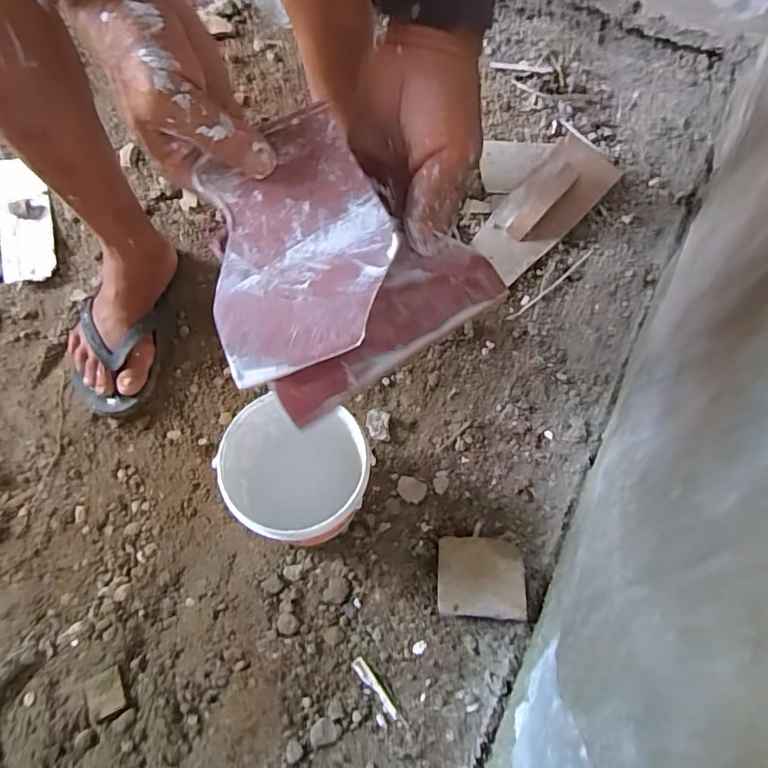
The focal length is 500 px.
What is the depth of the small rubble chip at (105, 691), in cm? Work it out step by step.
Edge pixels: (100, 673), (111, 717)
True size ≈ 5.2 cm
Apparent size = sqrt((111 - 100)^2 + (717 - 673)^2) = 45 px
Distance from the camera = focal length * true size / apparent size = 500 * 5.2 / 45 = 57.8 cm
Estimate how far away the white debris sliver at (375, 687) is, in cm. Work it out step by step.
Edge pixels: (355, 659), (398, 719)
True size ≈ 8.6 cm
Apparent size = sqrt((398 - 355)^2 + (719 - 659)^2) = 74 px
Distance from the camera = focal length * true size / apparent size = 500 * 8.6 / 74 = 58.1 cm
